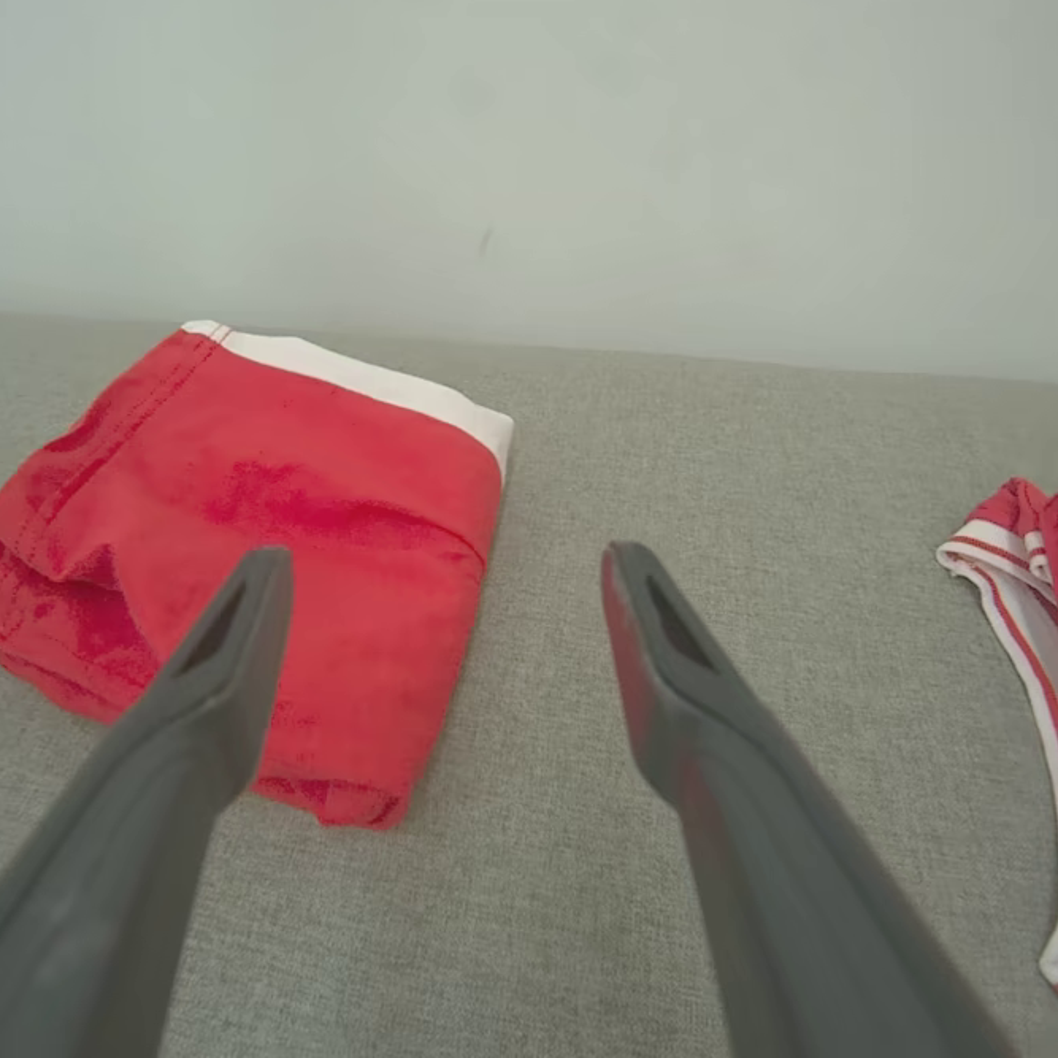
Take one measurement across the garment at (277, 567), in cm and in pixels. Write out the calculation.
Actual span ≈ 15.6 cm
Edges: (14, 473), (470, 636)
Span in the image = √((470 − 14)² + (636 − 473)²) = 484 px
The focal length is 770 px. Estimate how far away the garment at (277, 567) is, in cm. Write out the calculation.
Depth = focal length × actual span ÷ span in the image = 770 × 15.6 ÷ 484 = 24.8 cm
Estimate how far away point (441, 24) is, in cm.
45.5
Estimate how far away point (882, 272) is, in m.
0.49
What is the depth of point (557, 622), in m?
0.27
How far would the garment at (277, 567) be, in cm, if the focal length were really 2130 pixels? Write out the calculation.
Depth = focal length × actual span ÷ span in the image = 2130 × 15.6 ÷ 484 = 68.7 cm
